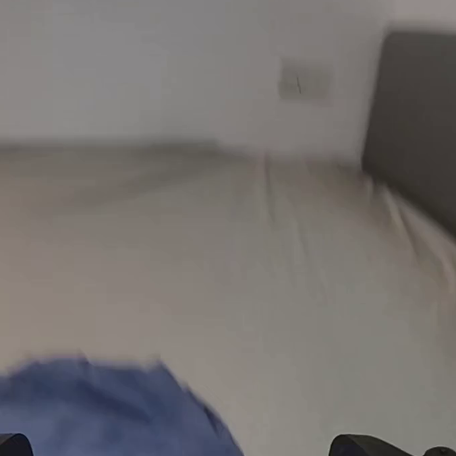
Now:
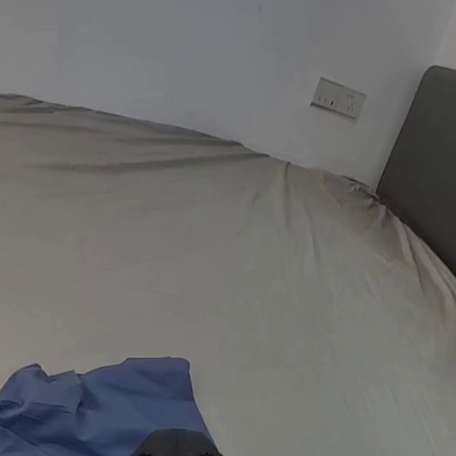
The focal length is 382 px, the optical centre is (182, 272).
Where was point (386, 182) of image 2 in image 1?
[370, 154]
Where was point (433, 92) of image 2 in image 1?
[396, 53]
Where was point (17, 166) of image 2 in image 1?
[4, 213]
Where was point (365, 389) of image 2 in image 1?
[366, 370]
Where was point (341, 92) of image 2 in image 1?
[306, 72]
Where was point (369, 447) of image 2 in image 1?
[375, 427]
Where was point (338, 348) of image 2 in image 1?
[335, 333]
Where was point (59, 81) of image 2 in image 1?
[32, 120]
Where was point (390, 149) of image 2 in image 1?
[367, 121]
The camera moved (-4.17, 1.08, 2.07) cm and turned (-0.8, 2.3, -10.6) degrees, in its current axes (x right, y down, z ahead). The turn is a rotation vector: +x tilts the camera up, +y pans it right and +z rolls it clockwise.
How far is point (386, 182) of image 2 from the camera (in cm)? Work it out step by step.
Match in image 1: (370, 154)
Lens distortion: too large to triangulate
Depth by eye ≈ 116.2 cm
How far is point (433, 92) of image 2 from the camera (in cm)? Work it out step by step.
Match in image 1: (396, 53)
Lens distortion: too large to triangulate
Depth by eye ≈ 94.4 cm
